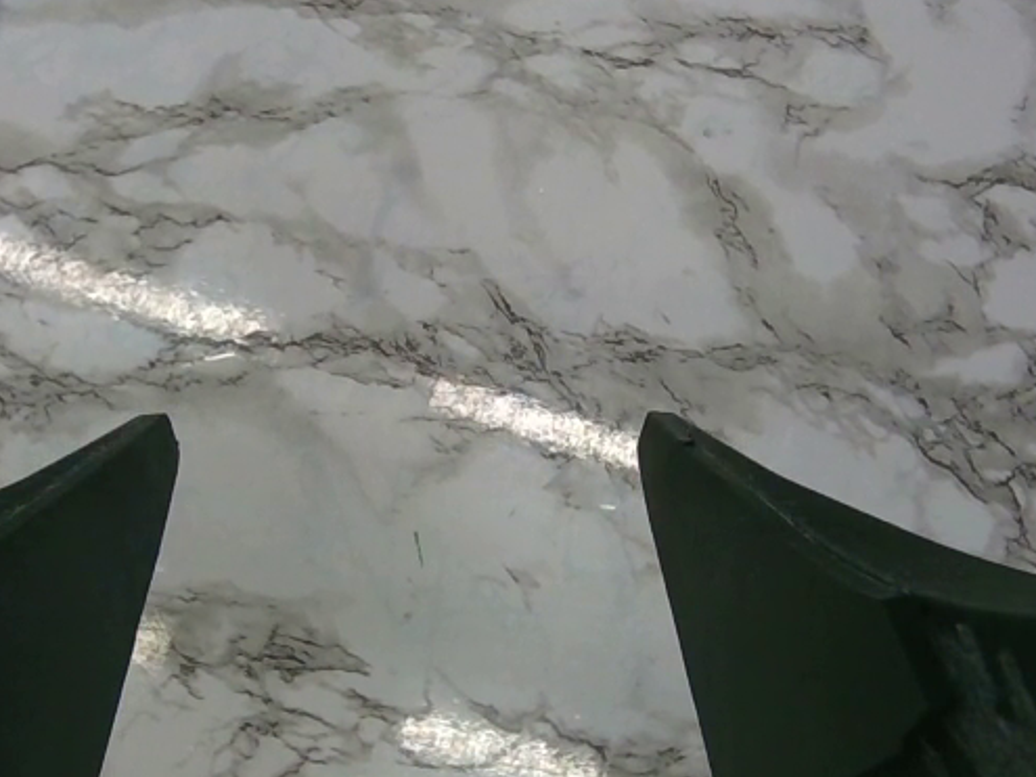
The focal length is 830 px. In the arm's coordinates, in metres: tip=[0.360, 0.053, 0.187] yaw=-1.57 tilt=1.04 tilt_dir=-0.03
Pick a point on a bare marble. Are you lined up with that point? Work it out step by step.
Bare marble: pixel (404, 153)
Spot straight below the gripper: (399, 452)
Offset right in the picture: about 0.003 m
Offset up in the picture: about 0.119 m
Picture right, in the arm's axes = (cos(yaw), sin(yaw)) = (cos(-1.57), sin(-1.57)) = (0.001, -1.000)
Picture up, in the arm's axes = (-sin(yaw), cos(yaw)) = (1.000, 0.001)
Move = offset right * picture right + offset up * picture up = 0.003 * (0.001, -1.000) + 0.119 * (1.000, 0.001) = (0.119, -0.003) m
New position = tip + move = (0.360, 0.053) + (0.119, -0.003) = (0.479, 0.050) m
Distance to move = sqrt(0.119^2 + (-0.003)^2) = 0.119 m
Lined up (within 0.02 m)? 0.119 >= 0.02, so no
